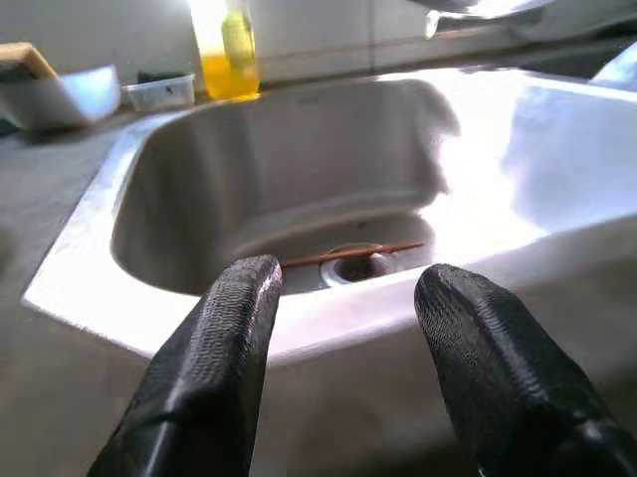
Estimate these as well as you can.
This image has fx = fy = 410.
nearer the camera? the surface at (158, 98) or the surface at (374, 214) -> the surface at (158, 98)
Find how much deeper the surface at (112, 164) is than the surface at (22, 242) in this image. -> approx. 11.0 cm
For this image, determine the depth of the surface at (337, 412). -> approx. 10.1 cm
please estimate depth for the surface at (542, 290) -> approx. 13.2 cm
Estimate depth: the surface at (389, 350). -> approx. 11.6 cm
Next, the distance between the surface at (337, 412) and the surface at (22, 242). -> approx. 19.8 cm
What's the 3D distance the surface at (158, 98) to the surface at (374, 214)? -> approx. 33.1 cm
